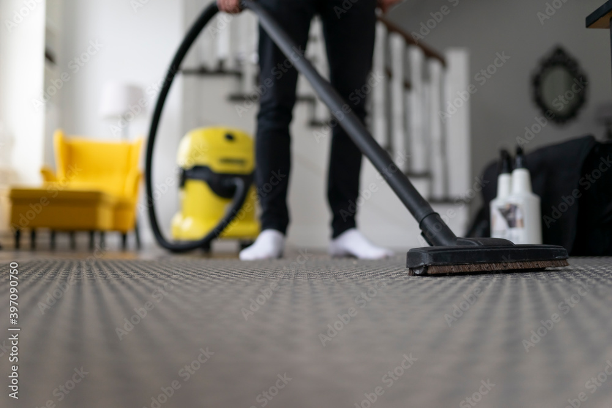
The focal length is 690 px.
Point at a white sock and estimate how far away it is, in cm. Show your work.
Pixel: (357, 246)
Edge pixels: (332, 241), (392, 254)
Apparent span = √((392 - 332)² + (254 - 241)²) = 61 px
Physical span ≈ 18.2 cm
Depth = focal length · physical span / apparent span = 690 · 18.2 / 61 = 205.9 cm
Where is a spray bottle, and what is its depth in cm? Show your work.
Pixel: (522, 207)
Edge pixels: (518, 147), (525, 243)
Apparent span = √((525 - 518)² + (243 - 147)²) = 96 px
Physical span ≈ 26.9 cm
Depth = focal length · physical span / apparent span = 690 · 26.9 / 96 = 193.3 cm
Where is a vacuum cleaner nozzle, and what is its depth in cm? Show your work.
Pixel: (484, 257)
Edge pixels: (407, 260), (566, 254)
Apparent span = √((566 - 407)² + (260 - 254)²) = 159 px
Physical span ≈ 31.6 cm
Depth = focal length · physical span / apparent span = 690 · 31.6 / 159 = 137.1 cm
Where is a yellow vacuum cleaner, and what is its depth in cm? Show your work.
Pixel: (215, 185)
Edge pixels: (207, 248), (217, 127)
Apparent span = √((217 - 207)² + (248 - 127)²) = 121 px
Physical span ≈ 56.9 cm
Depth = focal length · physical span / apparent span = 690 · 56.9 / 121 = 324.5 cm
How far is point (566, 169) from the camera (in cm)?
200.1
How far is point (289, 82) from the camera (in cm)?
205.0
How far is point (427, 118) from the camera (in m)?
4.145
